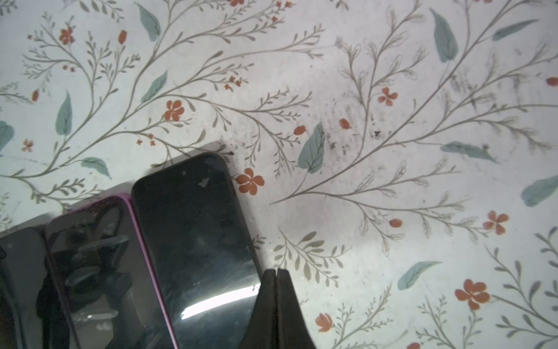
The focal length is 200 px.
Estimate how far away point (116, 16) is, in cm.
15.0
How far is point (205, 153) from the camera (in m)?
0.131
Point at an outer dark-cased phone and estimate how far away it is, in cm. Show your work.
Position in the image: (192, 224)
Edge pixels: (155, 271), (250, 241)
Apparent span = √((250 − 155)² + (271 − 241)²) = 100 px
Real span ≈ 7.0 cm
Depth = focal length × real span ÷ apparent span = 200 × 7.0 ÷ 100 = 14.0 cm
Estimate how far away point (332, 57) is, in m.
0.135
